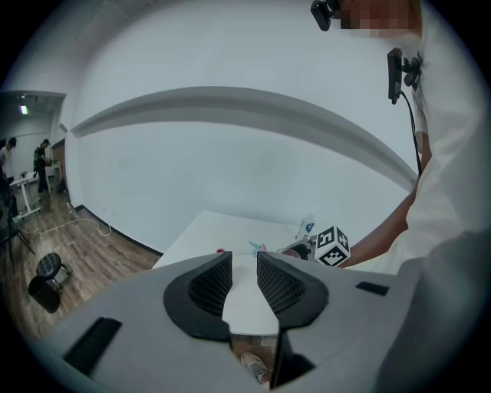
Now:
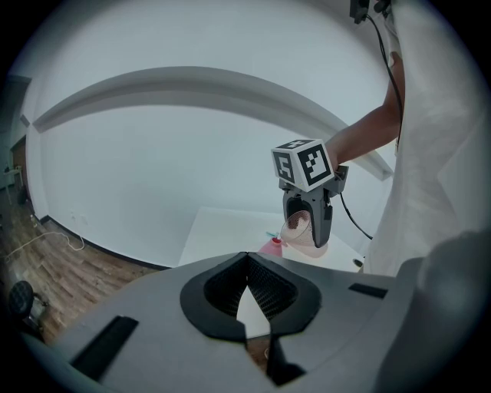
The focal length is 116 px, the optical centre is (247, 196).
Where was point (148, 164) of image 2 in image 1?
[163, 171]
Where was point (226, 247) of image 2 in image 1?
[205, 249]
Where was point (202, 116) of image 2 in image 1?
[204, 129]
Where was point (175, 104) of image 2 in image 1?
[182, 120]
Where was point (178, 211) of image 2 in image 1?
[186, 212]
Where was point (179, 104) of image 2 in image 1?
[186, 119]
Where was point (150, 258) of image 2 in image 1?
[164, 249]
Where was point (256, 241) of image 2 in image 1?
[236, 248]
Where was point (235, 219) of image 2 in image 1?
[227, 225]
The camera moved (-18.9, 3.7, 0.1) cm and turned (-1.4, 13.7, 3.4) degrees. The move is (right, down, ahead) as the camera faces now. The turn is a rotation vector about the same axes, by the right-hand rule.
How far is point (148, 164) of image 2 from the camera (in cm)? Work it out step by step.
Match in image 1: (163, 171)
Lens distortion: too large to triangulate
Depth ~ 58.1 cm
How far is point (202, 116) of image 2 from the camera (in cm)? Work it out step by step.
Match in image 1: (204, 129)
Lens distortion: too large to triangulate
Depth ~ 56.0 cm
